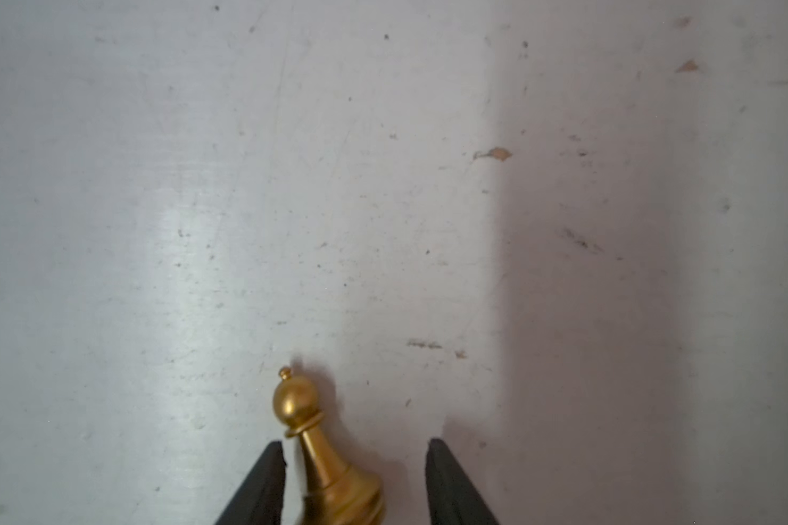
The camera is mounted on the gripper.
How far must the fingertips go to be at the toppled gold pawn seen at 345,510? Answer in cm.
1.2

